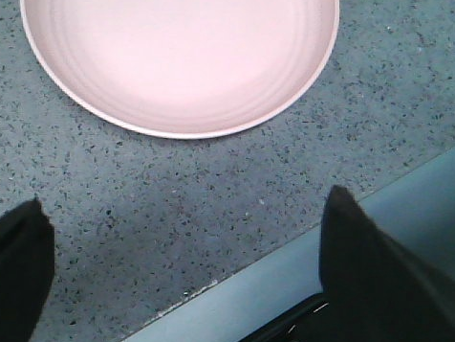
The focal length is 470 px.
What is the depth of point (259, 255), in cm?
26.7
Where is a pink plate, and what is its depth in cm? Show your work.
Pixel: (182, 31)
Edge pixels: (26, 32), (335, 32)
Size in the image = 335 - 26 = 309 px
True size: about 18.7 cm
Depth = focal length * true size / size in the image = 470 * 18.7 / 309 = 28.4 cm
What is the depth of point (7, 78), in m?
0.293
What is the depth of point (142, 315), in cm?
25.3
